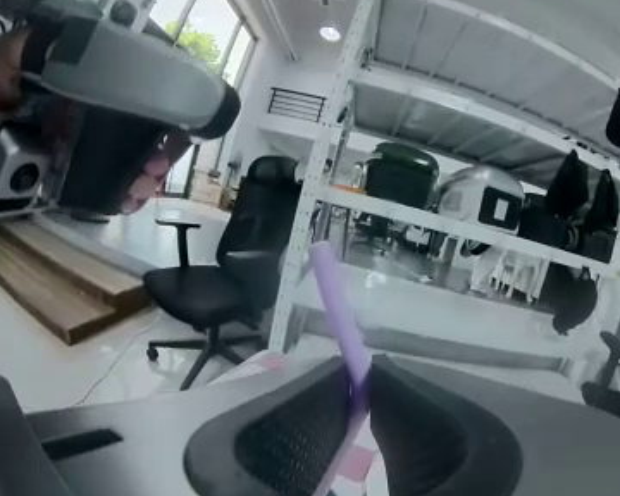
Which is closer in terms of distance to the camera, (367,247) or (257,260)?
(257,260)

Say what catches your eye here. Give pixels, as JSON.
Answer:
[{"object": "purple straw", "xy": [334, 303]}]

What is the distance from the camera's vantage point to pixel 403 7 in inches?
29.35

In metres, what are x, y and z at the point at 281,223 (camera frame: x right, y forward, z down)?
(-0.151, 1.381, -0.130)

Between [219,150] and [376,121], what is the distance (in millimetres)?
5772

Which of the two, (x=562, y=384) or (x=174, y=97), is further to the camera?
(x=562, y=384)

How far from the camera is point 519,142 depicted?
0.799 meters

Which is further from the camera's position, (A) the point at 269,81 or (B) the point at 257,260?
(A) the point at 269,81

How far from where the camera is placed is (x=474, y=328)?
872 mm

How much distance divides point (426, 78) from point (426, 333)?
1.386 m

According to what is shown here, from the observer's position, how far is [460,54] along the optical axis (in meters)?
0.898

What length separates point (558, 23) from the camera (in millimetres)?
867

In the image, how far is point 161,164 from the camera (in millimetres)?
127

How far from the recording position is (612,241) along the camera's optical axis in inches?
29.37

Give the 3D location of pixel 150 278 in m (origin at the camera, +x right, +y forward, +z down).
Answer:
(-0.742, 1.173, 0.145)

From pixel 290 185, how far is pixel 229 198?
481.9 cm

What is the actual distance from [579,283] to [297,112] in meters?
7.049

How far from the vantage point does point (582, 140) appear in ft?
3.406
